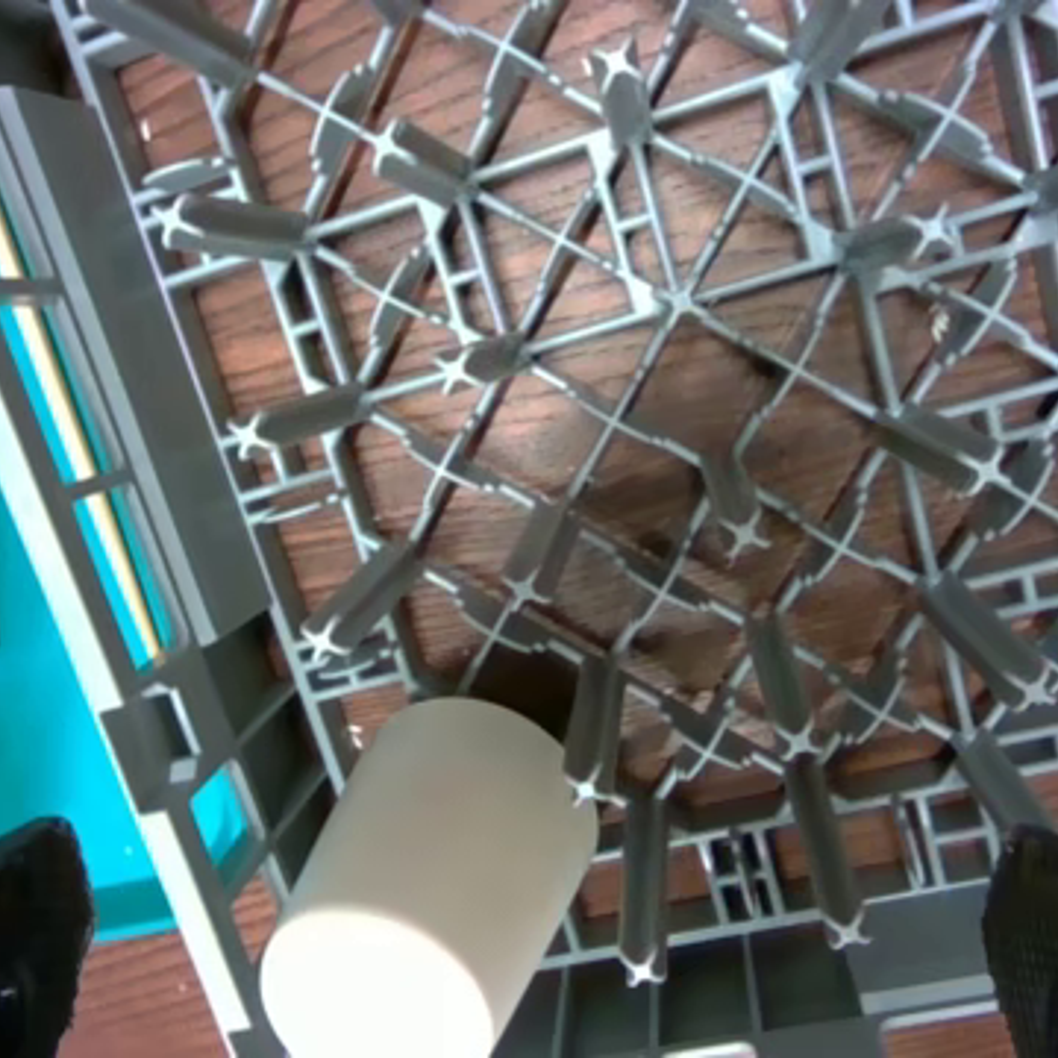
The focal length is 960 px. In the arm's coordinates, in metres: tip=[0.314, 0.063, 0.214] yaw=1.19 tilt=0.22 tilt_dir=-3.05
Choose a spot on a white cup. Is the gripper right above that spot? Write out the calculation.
White cup: pixel (439, 880)
Where the gripper would land: (604, 480)
Error right in the picture: about -0.032 m
Error up in the picture: about -0.075 m
Picture right, in the arm's axes = (cos(yaw), sin(yaw)) = (cos(1.19), sin(1.19)) = (0.372, 0.928)
Picture up, in the arm's axes = (-sin(yaw), cos(yaw)) = (-0.928, 0.372)
Move = error right * picture right + error up * picture up = -0.032 * (0.372, 0.928) + (-0.075) * (-0.928, 0.372) = (0.058, -0.058) m
New position = tip + move = (0.314, 0.063) + (0.058, -0.058) = (0.372, 0.005) m
Distance to move = sqrt(0.058^2 + (-0.058)^2) = 0.082 m
Lined up (within 0.02 m)? 0.082 >= 0.02, so no
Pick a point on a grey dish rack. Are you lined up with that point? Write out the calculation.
Grey dish rack: pixel (780, 442)
Where the gripper would land: (604, 480)
Error right in the picture: about 0.054 m
Error up in the picture: about 0.014 m
Picture right, in the arm's axes = (cos(yaw), sin(yaw)) = (cos(1.19), sin(1.19)) = (0.372, 0.928)
Picture up, in the arm's axes = (-sin(yaw), cos(yaw)) = (-0.928, 0.372)
Move = error right * picture right + error up * picture up = 0.054 * (0.372, 0.928) + 0.014 * (-0.928, 0.372) = (0.007, 0.055) m
New position = tip + move = (0.314, 0.063) + (0.007, 0.055) = (0.321, 0.118) m
Distance to move = sqrt(0.007^2 + 0.055^2) = 0.055 m
Lined up (within 0.02 m)? 0.055 >= 0.02, so no
